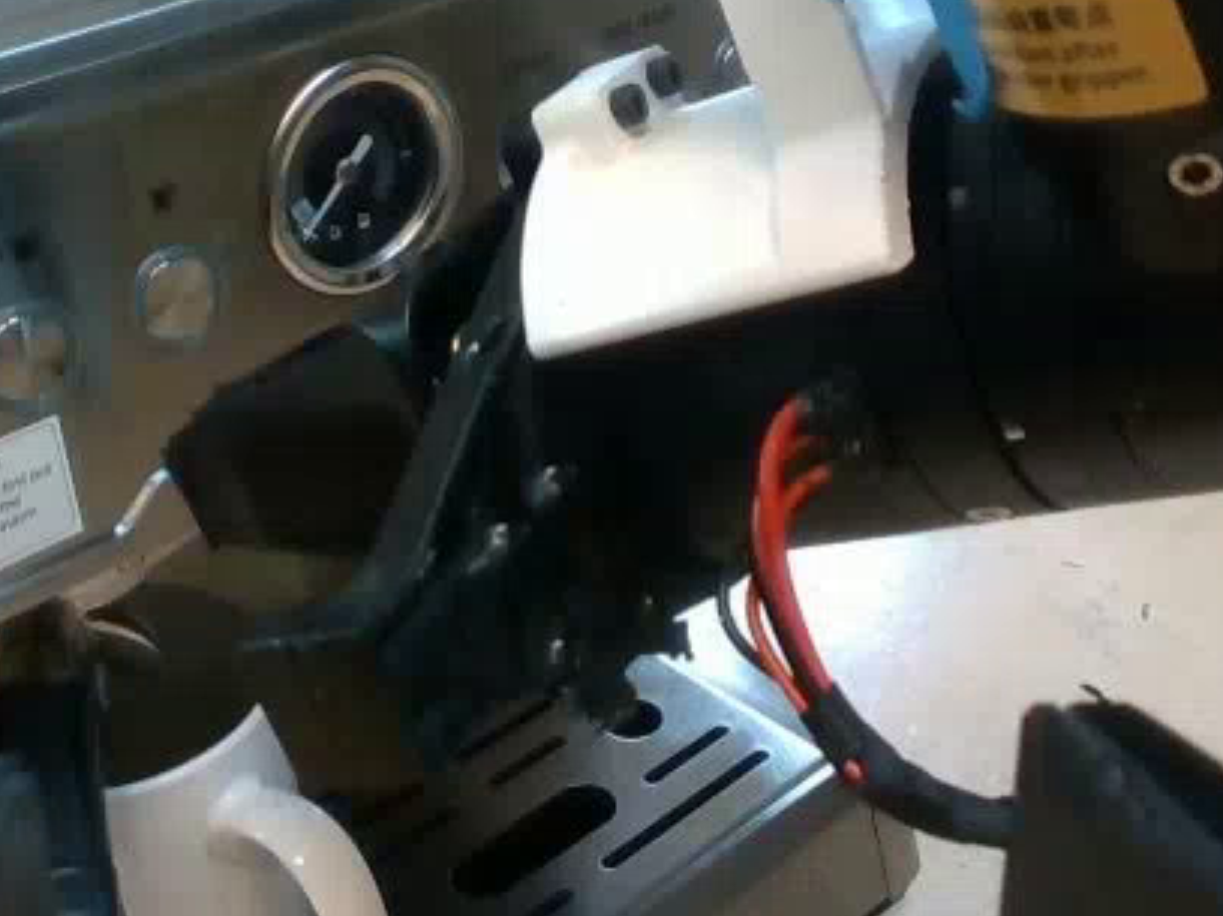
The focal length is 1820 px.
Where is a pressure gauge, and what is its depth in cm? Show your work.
Location: (365, 157)
Opposite edges: (365, 58), (365, 289)
Size in pixels = 289 − 58 = 231 px
Actual size ≈ 4.4 cm
Depth = focal length × actual size ÷ size in pixels = 1820 × 4.4 ÷ 231 = 34.7 cm
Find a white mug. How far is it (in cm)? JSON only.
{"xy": [229, 863], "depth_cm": 41.3}
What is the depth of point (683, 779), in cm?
52.3
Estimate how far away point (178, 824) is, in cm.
40.2
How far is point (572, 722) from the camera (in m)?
0.548
